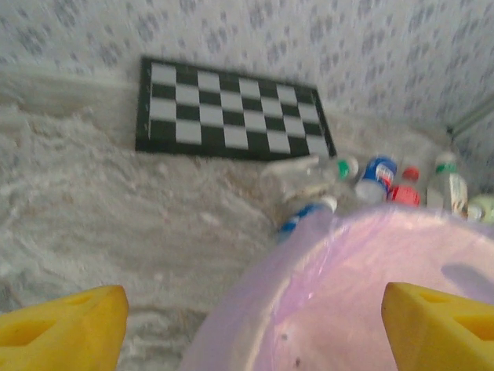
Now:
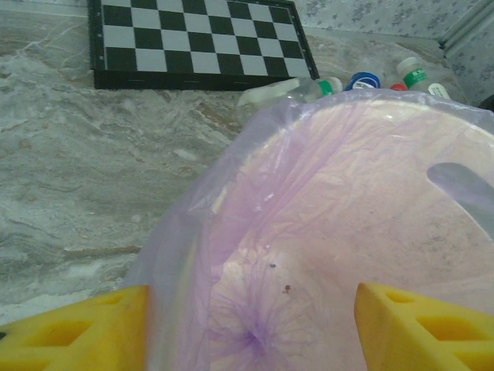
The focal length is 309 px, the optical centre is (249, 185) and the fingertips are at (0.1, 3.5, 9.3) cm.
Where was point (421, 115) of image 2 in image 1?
[437, 227]
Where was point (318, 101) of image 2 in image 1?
[354, 214]
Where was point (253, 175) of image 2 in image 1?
[301, 279]
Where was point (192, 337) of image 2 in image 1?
out of view
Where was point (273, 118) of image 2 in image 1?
[319, 231]
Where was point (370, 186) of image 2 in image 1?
[387, 274]
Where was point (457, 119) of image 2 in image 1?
[469, 231]
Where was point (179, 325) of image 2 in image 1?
out of view
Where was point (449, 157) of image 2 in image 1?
[461, 259]
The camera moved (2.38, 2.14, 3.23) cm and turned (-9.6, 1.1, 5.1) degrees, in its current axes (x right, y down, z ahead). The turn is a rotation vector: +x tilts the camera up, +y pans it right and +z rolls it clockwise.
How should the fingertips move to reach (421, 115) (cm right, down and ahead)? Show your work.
In image 1: (437, 227)
Lens distortion: small
With the camera's turn undone = (437, 227) rotated by (9.6, -1.1, -5.1) degrees = (429, 159)
Parallax in y = 159 - 115 = 44 px
Pixels from centre = 159 - 185 = -26 px
Depth = (focal length * move down - pixels from centre * move ahead) / parallax = (309 * 2.14 - (-26) * 3.23) / 44 = (661.26 - (-83.98)) / 44 = 745.24 / 44 = 16.9 cm
Right of the camera = (x - centre x) * depth / focal length = (421 - 249) * 16.9 / 309 = 9.4 cm
Down from the camera = (y - centre y) * depth / focal length = (115 - 185) * 16.9 / 309 = -3.8 cm
From the fingertips = (right, down, depth) - fingertips = (9.4, -3.8, 16.9) - (0.1, 3.5, 9.3) = (9.3, -7.3, 7.6) cm
Between the fingers? no
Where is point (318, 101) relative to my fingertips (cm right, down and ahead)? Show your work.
In image 1: (354, 214)
Lens distortion: small
With the camera's turn undone = (354, 214) rotated by (9.6, -1.1, -5.1) degrees = (347, 153)
Parallax in y = 153 - 101 = 52 px
Pixels from centre = 153 - 185 = -32 px
Depth = (focal length * move down - pixels from centre * move ahead) / parallax = (309 * 2.14 - (-32) * 3.23) / 52 = (661.26 - (-103.36)) / 52 = 764.62 / 52 = 14.7 cm
Right of the camera = (x - centre x) * depth / focal length = (318 - 249) * 14.7 / 309 = 3.3 cm
Down from the camera = (y - centre y) * depth / focal length = (101 - 185) * 14.7 / 309 = -4.0 cm
From the fingertips = (right, down, depth) - fingertips = (3.3, -4.0, 14.7) - (0.1, 3.5, 9.3) = (3.2, -7.5, 5.4) cm
Between the fingers? no
